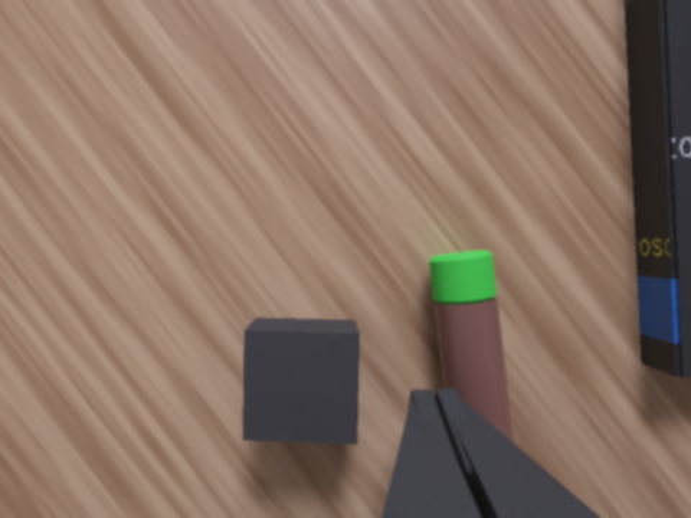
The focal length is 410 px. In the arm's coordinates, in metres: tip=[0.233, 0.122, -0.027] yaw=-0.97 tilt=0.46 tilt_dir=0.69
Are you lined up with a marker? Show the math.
Marker: at (471, 334)
Going straight down, the gripper lands at: (418, 389)
Offset right in the image ≈ 0.010 m
Offset up in the image ≈ 0.020 m
Image right, in the arm's axes = (cos(yaw), sin(yaw)) = (cos(-0.97), sin(-0.97)) = (0.565, -0.825)
Image up, in the arm's axes = (-sin(yaw), cos(yaw)) = (0.825, 0.565)
Move = offset right * image right + offset up * image up = 0.010 * (0.565, -0.825) + 0.020 * (0.825, 0.565) = (0.022, 0.003) m
New position = tip + move = (0.233, 0.122) + (0.022, 0.003) = (0.255, 0.125) m
Length of the move = sqrt(0.022^2 + 0.003^2) = 0.022 m
Lined up (within 0.02 m)? 0.022 >= 0.02, so no
